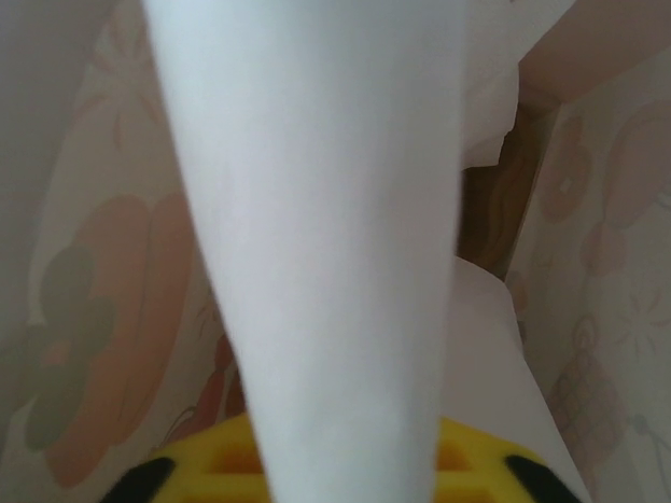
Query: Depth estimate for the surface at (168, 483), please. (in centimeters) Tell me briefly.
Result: Somewhere near 5.7 centimeters.
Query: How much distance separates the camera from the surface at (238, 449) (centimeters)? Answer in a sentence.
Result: That's 7.0 centimeters.
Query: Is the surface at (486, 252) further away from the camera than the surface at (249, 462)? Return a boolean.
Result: True
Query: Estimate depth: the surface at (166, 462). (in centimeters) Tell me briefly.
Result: Estimated at 6.2 centimeters.
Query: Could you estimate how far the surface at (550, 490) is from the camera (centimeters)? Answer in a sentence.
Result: It's 5.5 centimeters away.
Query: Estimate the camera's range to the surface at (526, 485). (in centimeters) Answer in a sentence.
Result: It's about 5.6 centimeters away.
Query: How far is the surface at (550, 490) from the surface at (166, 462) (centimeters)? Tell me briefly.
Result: Approximately 5.4 centimeters.
